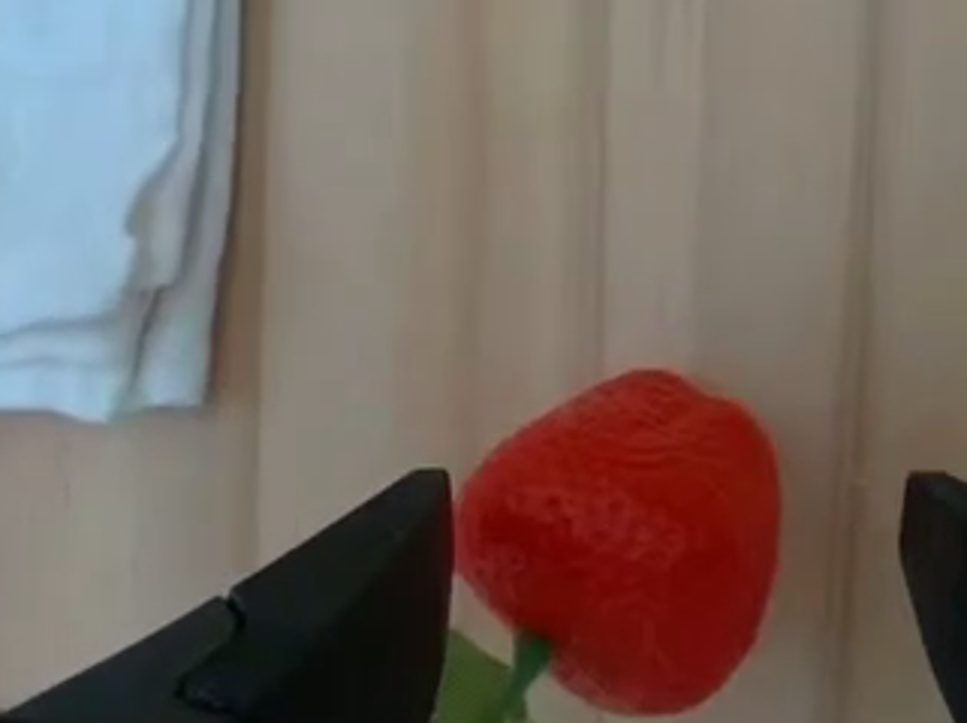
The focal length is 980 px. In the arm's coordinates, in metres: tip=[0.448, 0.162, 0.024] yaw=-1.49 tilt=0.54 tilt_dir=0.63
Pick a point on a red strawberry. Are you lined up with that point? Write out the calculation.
Red strawberry: at (631, 525)
Going straight down, the gripper lands at: (690, 520)
Error right in the image ≈ -0.006 m
Error up in the image ≈ -0.001 m
Image right, in the arm's axes = (cos(yaw), sin(yaw)) = (cos(-1.49), sin(-1.49)) = (0.081, -0.997)
Image up, in the arm's axes = (-sin(yaw), cos(yaw)) = (0.997, 0.081)
Move = error right * image right + error up * image up = -0.006 * (0.081, -0.997) + (-0.001) * (0.997, 0.081) = (-0.001, 0.006) m
Target = tip + move = (0.448, 0.162) + (-0.001, 0.006) = (0.447, 0.168) m
Distance to move = sqrt((-0.001)^2 + 0.006^2) = 0.006 m
Lined up (within 0.02 m)? 0.006 < 0.02, so yes
